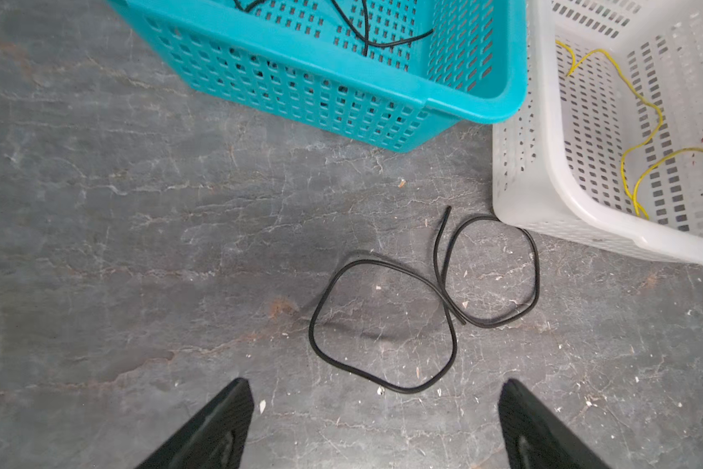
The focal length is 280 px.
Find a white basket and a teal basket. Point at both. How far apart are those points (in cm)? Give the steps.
White basket: at (686, 44), depth ≈ 31.4 cm
Teal basket: at (280, 59), depth ≈ 13.4 cm
Gap in the image plane ≈ 41.6 cm
Depth gap = 31.4 − 13.4 = 18.0 cm
Straight-line distance = √(gap in the image plane² + depth gap²) = √(41.6² + 18.0²) = 45.3 cm
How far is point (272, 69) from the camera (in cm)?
16.6
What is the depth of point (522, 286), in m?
0.256
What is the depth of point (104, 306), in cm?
17.4
